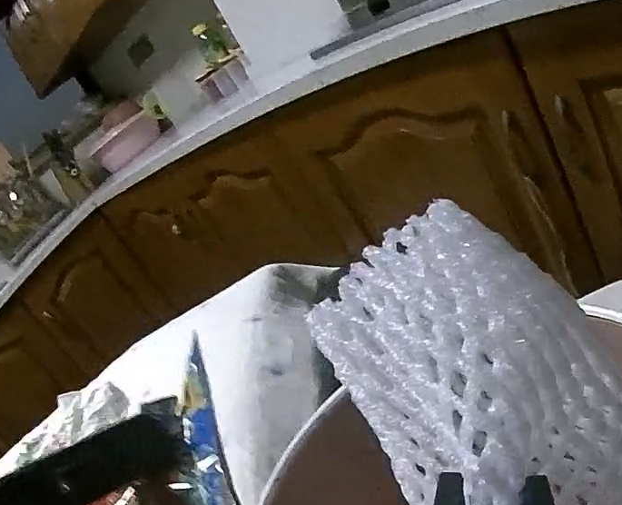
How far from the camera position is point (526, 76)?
0.593 metres

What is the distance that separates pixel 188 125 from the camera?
1421 millimetres

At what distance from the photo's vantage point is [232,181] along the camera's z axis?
1096 mm

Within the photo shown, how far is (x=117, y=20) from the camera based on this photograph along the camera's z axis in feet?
5.803

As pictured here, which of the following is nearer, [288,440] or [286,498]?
[286,498]

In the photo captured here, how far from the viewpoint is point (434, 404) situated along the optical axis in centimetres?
12.6

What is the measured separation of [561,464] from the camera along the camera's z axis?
114 millimetres

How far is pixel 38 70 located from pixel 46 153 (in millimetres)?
372

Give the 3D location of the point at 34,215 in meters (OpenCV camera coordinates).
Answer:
(-0.995, -0.164, 1.809)

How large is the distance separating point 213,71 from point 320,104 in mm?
749

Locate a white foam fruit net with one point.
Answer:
(479, 377)

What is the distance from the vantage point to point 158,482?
16.3 centimetres

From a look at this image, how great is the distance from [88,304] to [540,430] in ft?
5.294

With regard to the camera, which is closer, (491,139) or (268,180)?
(491,139)

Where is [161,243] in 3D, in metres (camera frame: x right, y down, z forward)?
(-0.405, -0.033, 1.466)

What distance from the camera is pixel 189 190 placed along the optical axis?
1.220 m

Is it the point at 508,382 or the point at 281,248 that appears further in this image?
the point at 281,248

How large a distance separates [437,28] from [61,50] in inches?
63.33
